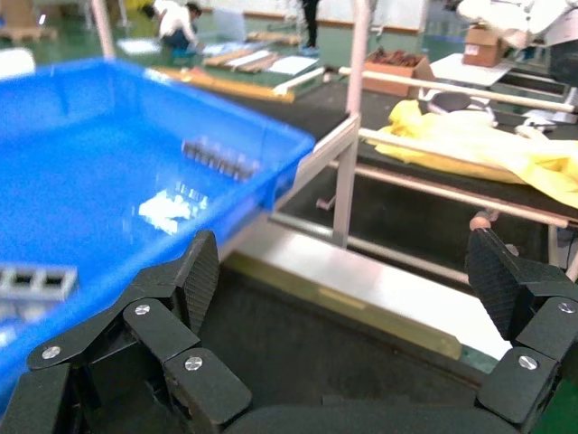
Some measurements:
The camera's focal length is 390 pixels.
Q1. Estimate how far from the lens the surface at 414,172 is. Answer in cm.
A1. It's roughly 109.8 centimetres from the lens.

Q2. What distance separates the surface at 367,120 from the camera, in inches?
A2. It's about 54.4 inches away.

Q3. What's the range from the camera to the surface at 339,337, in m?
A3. The camera is 0.570 metres from the surface at 339,337.

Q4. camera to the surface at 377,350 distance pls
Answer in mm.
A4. The camera is 548 millimetres from the surface at 377,350.

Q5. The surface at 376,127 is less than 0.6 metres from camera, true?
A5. no

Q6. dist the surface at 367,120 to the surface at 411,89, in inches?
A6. I get 15.0 inches.

